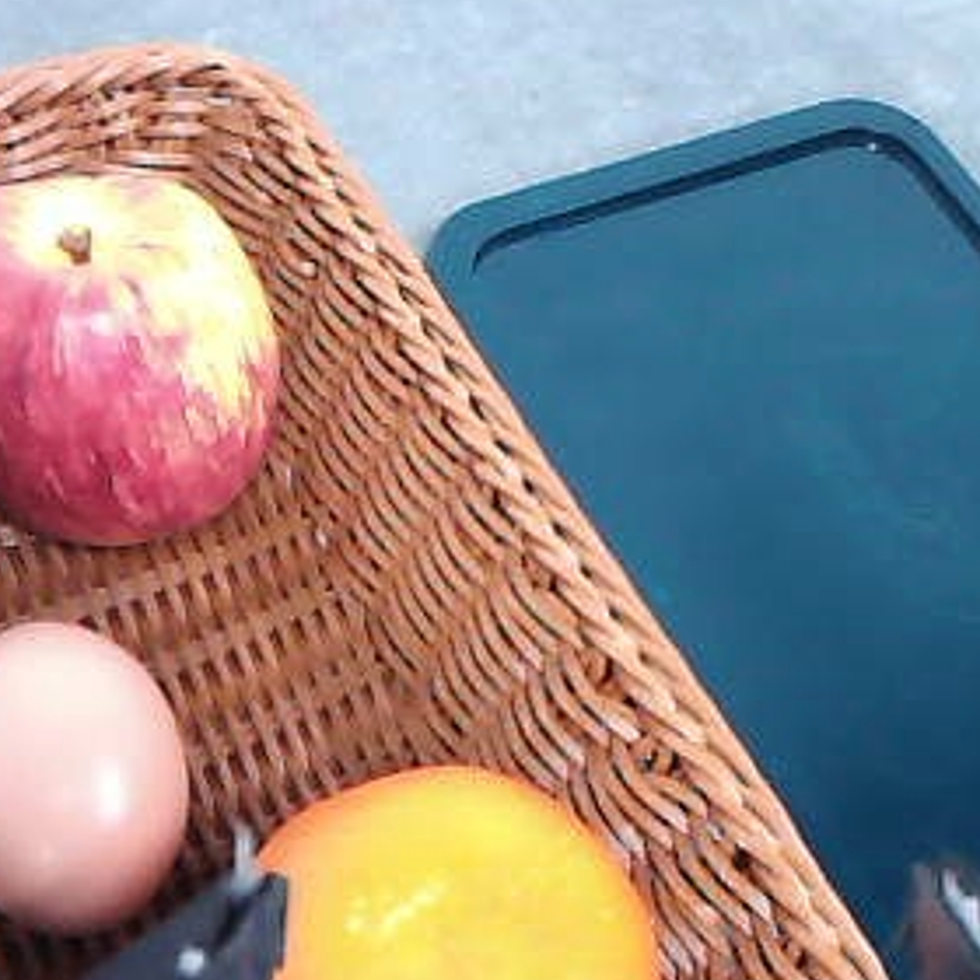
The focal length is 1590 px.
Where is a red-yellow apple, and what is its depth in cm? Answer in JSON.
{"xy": [96, 348], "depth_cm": 30.2}
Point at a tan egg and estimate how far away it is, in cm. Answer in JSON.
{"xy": [57, 757], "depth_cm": 28.2}
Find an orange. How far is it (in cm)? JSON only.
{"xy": [470, 978], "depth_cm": 25.0}
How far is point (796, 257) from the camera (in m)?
0.449
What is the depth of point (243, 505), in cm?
36.7
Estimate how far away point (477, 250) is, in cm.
42.9
